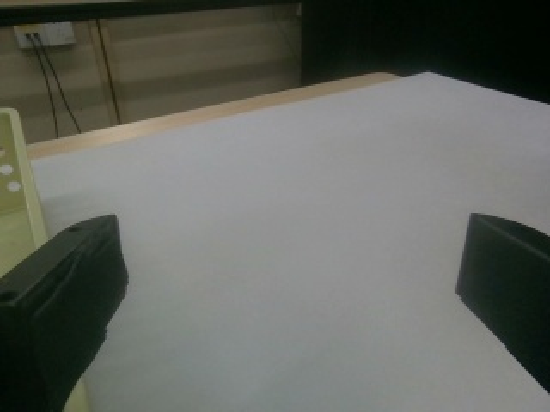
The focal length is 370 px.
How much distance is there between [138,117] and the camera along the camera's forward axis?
1.515 m

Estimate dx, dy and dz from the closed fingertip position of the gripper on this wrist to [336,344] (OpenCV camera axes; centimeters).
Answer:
(3.1, 7.0, 9.7)

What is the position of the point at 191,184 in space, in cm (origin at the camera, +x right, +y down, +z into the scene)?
(-7.8, -2.0, 34.2)

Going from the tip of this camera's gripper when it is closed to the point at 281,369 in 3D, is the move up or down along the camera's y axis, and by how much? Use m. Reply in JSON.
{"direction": "down", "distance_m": 0.079}

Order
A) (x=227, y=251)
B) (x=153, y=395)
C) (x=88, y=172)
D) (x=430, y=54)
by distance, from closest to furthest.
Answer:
1. (x=153, y=395)
2. (x=227, y=251)
3. (x=88, y=172)
4. (x=430, y=54)

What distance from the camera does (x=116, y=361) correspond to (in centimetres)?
19.4

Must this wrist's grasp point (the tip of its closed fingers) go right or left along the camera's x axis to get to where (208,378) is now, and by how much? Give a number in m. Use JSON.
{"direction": "left", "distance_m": 0.037}

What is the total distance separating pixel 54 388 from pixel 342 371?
164mm

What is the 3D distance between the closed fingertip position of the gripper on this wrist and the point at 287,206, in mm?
205

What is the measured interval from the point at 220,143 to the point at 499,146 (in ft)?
1.012

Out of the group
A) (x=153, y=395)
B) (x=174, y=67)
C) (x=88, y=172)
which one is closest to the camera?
(x=153, y=395)

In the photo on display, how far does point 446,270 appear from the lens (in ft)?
0.860

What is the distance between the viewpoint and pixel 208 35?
1.535 meters

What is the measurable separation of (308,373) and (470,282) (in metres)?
0.126

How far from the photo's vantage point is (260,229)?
29.3 cm

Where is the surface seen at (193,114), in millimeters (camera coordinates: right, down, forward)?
(-121, -135, 542)

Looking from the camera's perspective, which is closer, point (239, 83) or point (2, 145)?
point (2, 145)

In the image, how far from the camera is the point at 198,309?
0.740 feet

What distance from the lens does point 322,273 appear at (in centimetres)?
25.5

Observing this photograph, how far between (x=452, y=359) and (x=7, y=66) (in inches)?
56.71

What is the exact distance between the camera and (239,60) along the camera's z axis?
1.680 meters

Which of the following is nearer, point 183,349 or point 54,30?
point 183,349

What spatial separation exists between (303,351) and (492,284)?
13.8cm

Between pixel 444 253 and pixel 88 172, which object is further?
pixel 88 172

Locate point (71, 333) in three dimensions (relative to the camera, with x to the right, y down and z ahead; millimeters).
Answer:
(-38, 24, 67)

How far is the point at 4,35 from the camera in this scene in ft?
3.629

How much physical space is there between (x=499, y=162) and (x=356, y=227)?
204 millimetres
